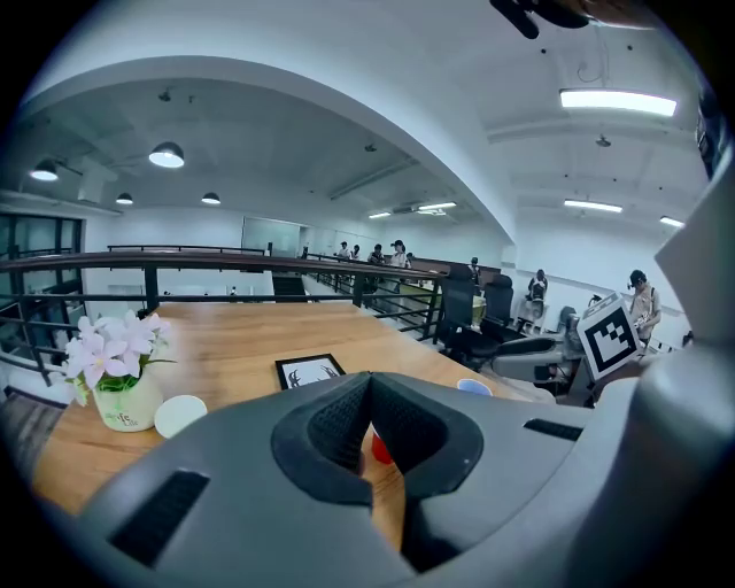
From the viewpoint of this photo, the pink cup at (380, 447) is twenty centimetres away.
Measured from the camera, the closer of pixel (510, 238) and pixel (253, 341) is pixel (253, 341).
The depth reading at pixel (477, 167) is one hundred ninety-seven centimetres.
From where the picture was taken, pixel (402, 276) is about one hundred forty-nine centimetres away.
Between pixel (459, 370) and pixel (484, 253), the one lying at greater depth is pixel (484, 253).
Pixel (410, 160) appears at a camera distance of three hundred sixteen centimetres.
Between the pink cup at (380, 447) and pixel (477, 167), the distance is three hundred thirteen centimetres.
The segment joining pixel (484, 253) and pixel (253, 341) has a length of five hundred eighty-eight centimetres.
